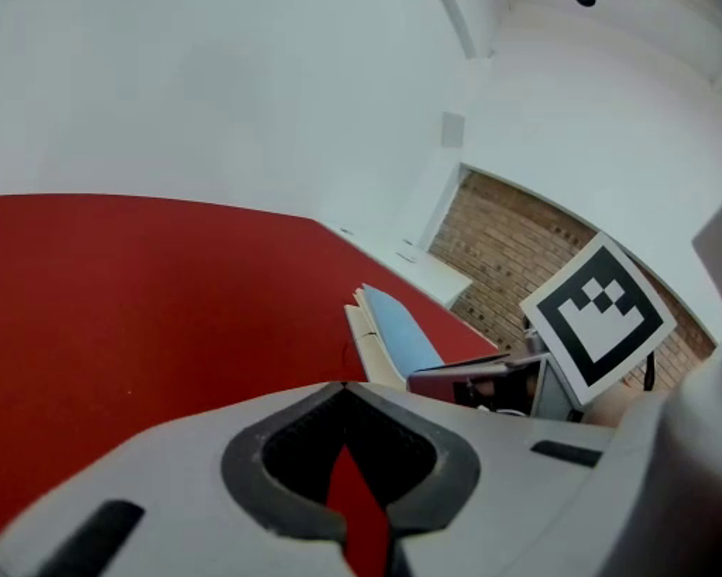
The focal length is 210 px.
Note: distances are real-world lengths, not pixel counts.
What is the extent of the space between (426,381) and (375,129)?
98.8cm

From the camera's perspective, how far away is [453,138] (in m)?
1.184

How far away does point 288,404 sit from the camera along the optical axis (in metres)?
0.077

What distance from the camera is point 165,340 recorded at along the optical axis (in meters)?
0.160

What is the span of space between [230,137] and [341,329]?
591mm

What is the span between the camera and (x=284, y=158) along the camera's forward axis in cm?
60.0

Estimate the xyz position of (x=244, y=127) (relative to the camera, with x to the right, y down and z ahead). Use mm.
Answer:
(-318, -452, 454)

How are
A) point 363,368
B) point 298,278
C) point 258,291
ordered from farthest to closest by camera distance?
point 298,278, point 258,291, point 363,368

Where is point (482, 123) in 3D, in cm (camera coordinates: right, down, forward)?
(85.7, -111.0, 113.4)

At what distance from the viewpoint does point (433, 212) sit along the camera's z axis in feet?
4.564

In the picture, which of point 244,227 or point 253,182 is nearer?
point 244,227

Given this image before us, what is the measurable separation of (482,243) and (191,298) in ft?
5.344

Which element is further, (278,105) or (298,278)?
(278,105)

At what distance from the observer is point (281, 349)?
0.756ft

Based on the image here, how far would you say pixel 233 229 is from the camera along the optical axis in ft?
1.425

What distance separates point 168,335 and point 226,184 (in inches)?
21.07

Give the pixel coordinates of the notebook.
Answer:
(394, 335)

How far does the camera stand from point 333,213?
35.84 inches
